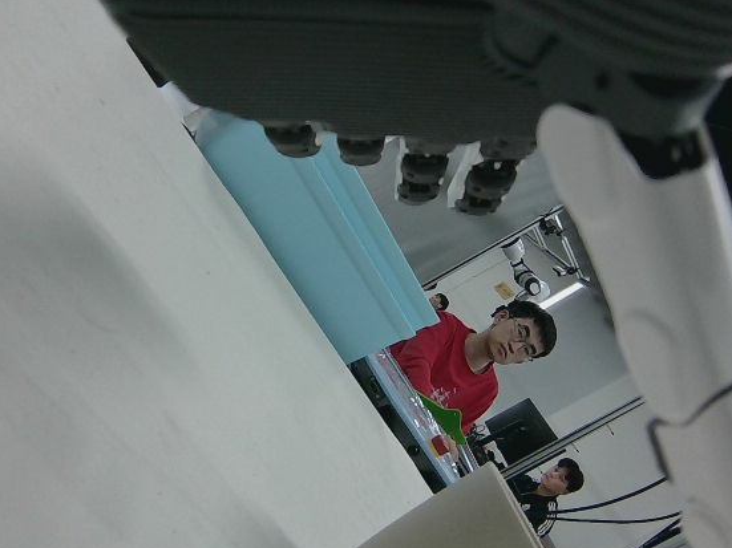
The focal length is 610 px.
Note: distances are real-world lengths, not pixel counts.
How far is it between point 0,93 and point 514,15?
0.273m

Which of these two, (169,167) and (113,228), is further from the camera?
(169,167)

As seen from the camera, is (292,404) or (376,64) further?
(292,404)

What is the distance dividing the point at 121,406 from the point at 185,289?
0.437 feet

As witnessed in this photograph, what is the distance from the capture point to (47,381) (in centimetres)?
19.4

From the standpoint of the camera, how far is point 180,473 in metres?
0.238

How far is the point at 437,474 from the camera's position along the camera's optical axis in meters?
0.866

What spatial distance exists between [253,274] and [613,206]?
0.458 metres

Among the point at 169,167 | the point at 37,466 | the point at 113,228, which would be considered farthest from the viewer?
the point at 169,167

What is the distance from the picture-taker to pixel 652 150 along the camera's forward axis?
0.072 meters

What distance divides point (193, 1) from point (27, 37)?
1.044 feet

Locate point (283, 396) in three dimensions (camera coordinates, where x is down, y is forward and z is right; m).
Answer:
(0.083, 0.415, -0.056)

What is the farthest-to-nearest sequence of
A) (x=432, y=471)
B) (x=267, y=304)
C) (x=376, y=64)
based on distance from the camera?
(x=432, y=471), (x=267, y=304), (x=376, y=64)

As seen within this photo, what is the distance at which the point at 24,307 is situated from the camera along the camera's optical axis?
20.4 centimetres

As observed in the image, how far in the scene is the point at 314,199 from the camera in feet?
2.037

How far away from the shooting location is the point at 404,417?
823 millimetres

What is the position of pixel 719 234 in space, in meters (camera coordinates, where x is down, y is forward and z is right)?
(-0.005, 0.075, 0.043)

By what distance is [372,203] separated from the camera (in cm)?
64.4

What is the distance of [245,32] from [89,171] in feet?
0.880

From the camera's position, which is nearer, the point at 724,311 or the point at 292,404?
the point at 724,311

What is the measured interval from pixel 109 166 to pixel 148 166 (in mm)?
64

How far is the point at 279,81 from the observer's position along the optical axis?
0.085m

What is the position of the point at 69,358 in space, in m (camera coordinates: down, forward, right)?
(0.030, 0.212, -0.103)
